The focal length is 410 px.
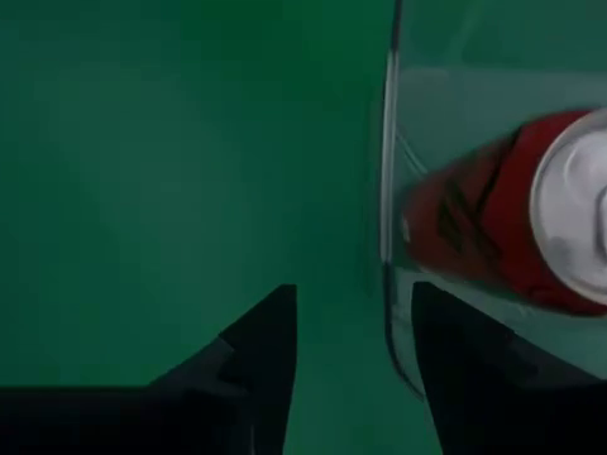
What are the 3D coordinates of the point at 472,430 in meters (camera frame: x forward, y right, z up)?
(0.071, 0.029, -0.035)

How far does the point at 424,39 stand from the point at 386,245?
123mm

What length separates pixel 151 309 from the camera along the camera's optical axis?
0.232m

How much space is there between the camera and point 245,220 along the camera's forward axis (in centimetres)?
23.4

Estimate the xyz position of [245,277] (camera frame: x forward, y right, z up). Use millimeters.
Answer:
(233, -33, -28)

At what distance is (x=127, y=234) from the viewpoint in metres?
0.233

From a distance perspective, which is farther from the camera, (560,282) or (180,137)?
(180,137)

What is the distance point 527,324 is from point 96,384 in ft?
0.807

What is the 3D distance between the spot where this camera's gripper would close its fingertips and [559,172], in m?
0.067

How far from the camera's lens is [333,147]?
237 mm

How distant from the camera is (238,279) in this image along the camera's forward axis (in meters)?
0.233

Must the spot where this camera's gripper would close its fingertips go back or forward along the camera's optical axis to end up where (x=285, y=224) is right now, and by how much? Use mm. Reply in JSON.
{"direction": "forward", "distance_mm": 126}

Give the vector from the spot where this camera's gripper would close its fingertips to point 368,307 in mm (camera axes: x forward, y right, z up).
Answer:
(124, 26, -27)

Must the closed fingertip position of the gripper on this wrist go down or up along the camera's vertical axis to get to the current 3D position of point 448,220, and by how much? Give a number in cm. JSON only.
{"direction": "up", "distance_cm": 2.2}

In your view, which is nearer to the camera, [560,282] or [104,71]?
[560,282]

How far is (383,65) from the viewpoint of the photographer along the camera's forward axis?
0.239 m

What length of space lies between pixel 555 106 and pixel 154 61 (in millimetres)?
235

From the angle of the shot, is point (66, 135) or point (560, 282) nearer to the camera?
point (560, 282)

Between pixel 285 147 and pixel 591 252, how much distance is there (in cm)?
16.3

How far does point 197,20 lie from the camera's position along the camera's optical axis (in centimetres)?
23.8

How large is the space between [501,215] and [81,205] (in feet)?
0.711

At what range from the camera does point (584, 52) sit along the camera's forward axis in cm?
24.1

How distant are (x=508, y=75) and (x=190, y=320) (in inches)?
9.18

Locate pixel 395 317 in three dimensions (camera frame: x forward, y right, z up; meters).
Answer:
(0.232, 0.052, -0.051)

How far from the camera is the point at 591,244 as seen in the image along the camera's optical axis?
0.109m
